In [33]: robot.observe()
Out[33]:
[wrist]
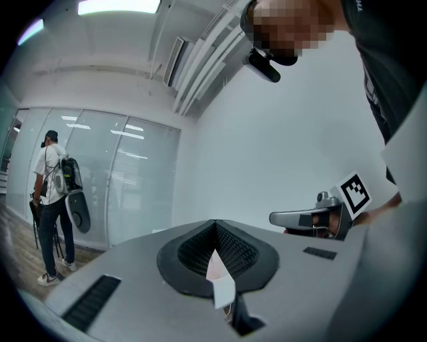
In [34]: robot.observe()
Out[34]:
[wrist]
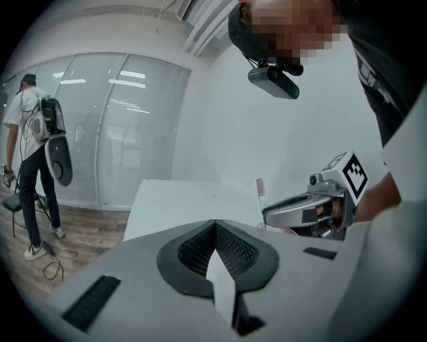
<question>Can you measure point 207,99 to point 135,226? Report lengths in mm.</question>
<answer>1609 mm.</answer>
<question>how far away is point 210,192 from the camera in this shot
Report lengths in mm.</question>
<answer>566 mm.</answer>
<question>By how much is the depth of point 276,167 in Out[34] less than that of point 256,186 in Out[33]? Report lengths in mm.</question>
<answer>192 mm.</answer>
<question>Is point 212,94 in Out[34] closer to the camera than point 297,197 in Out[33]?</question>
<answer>Nope.</answer>
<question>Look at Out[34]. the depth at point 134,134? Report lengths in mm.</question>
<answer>1113 mm.</answer>
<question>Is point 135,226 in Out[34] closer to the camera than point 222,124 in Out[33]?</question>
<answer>Yep.</answer>
